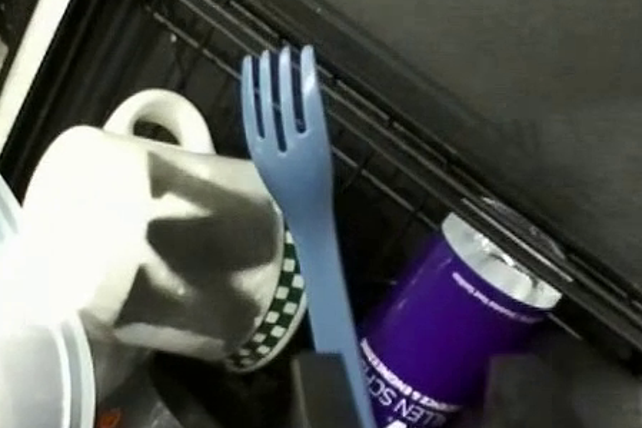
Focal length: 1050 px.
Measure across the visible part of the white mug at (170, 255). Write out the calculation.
Real span: about 10.7 cm
Opposite edges: (96, 128), (236, 369)
Apparent span = sqrt((236 - 96)^2 + (369 - 128)^2) = 279 px
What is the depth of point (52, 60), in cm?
45.6
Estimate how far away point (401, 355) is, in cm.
36.7
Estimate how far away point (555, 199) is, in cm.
42.4
